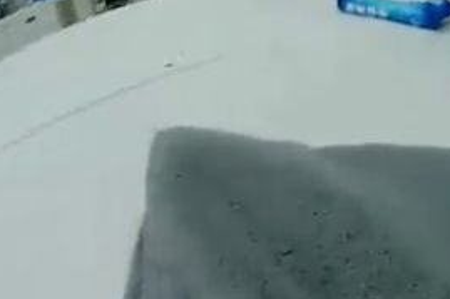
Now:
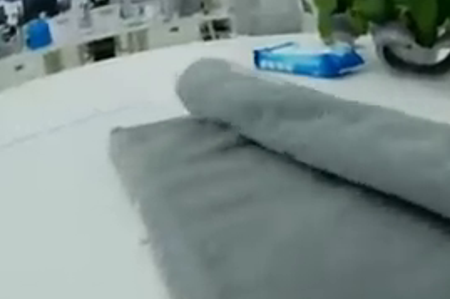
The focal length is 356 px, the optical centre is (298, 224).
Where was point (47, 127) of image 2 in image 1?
[105, 93]
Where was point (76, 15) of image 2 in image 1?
out of view
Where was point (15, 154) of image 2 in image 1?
[73, 136]
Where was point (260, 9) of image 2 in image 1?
out of view
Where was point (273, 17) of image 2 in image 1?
out of view
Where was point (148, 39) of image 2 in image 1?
out of view
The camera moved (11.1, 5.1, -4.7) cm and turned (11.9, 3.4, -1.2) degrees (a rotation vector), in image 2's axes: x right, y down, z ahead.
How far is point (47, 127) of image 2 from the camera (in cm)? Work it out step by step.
Match in image 1: (105, 93)
Lens distortion: too large to triangulate
Depth by eye ≈ 36.0 cm
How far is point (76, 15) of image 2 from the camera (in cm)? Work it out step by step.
Match in image 1: out of view, so can't triangulate
Depth by eye ≈ 213.6 cm
